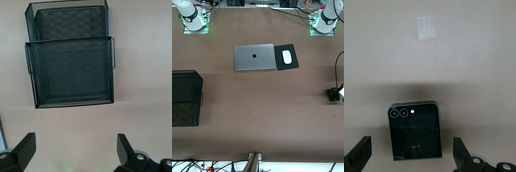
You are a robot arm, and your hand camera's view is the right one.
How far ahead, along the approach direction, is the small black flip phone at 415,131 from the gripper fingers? 22 mm
